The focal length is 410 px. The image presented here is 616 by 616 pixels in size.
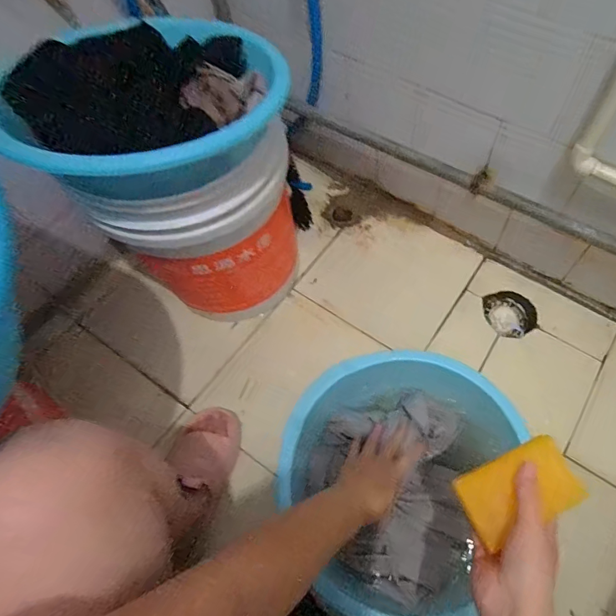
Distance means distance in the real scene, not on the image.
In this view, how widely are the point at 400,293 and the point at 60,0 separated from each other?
2.301 ft

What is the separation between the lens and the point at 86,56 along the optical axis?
1.906ft

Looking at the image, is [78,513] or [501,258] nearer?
[78,513]

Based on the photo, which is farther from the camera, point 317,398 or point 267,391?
point 267,391

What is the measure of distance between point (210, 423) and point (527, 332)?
62.6 cm

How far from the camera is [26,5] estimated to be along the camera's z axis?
64.8cm

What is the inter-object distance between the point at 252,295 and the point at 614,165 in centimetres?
62.8

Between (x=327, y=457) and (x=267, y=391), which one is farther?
(x=267, y=391)

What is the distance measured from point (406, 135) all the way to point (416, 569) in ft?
2.387

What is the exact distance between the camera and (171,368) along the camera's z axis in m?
0.814

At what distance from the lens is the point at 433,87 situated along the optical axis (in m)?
0.692

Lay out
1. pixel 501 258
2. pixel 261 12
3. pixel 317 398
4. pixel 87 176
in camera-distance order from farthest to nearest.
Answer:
pixel 501 258 → pixel 261 12 → pixel 317 398 → pixel 87 176

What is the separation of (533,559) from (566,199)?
559 mm

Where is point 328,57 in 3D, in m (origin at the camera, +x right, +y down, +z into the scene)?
(0.043, -0.447, 0.741)

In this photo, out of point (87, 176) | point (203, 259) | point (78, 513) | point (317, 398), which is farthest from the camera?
point (203, 259)

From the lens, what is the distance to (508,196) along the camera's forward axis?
0.680 m

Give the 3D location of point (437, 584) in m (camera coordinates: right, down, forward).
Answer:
(0.175, 0.370, 0.527)

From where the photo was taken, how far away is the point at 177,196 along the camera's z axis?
0.513m

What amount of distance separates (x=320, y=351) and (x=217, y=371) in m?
0.197

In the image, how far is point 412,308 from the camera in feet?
2.686

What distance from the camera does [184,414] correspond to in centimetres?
78.7

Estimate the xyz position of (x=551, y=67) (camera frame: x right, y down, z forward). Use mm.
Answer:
(349, -345, 540)

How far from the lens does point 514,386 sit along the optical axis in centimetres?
71.9
